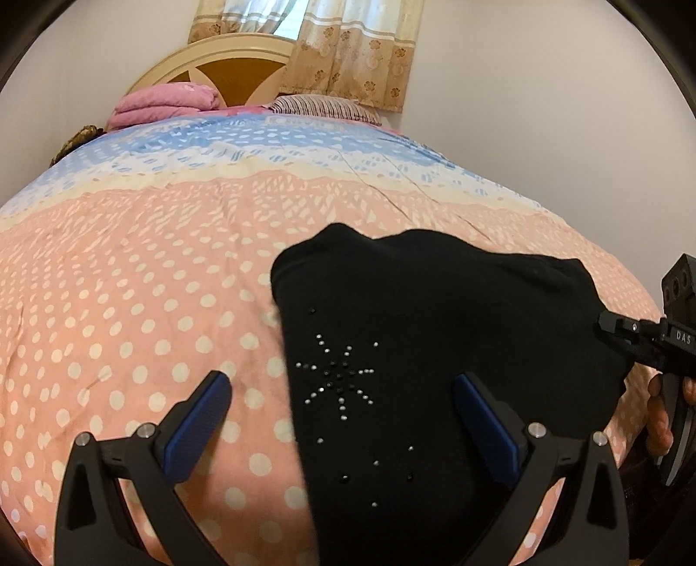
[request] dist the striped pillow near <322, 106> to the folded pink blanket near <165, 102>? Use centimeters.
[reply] 84.8 centimeters
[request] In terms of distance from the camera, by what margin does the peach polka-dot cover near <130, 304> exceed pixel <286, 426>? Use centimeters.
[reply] 2.6 centimeters
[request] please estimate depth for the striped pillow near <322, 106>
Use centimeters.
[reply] 118.9 centimeters
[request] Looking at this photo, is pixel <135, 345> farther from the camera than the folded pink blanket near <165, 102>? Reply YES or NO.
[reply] NO
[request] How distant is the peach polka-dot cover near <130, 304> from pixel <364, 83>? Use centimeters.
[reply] 190.8 centimeters
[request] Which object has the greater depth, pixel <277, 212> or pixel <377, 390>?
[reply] pixel <277, 212>
